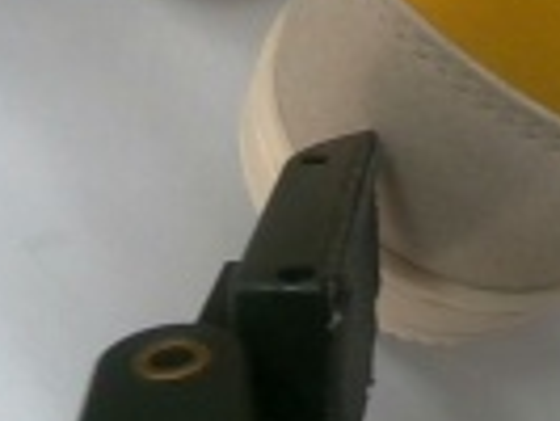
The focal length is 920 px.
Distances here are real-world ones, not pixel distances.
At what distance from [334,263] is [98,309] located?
0.082 metres

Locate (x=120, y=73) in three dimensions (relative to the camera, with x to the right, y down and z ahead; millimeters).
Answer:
(-27, -24, 163)

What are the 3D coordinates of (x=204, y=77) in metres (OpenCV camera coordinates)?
(-0.013, -0.023, 0.164)

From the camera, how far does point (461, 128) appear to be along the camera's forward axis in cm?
9.6

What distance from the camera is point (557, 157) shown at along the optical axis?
0.094 m

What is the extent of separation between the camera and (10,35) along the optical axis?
0.163 m

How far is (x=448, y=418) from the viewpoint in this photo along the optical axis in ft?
0.486

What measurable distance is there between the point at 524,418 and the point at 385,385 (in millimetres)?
24

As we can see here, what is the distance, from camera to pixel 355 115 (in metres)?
0.103

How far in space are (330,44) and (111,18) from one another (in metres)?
0.075

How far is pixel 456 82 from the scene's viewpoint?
0.305 ft

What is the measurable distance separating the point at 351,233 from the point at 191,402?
23 millimetres

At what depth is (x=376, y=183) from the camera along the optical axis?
10.6 cm

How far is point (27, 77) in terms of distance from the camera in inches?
6.34

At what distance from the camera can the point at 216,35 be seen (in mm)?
167

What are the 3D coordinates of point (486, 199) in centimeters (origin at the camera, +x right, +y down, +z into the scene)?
(2.3, -0.1, 10.0)
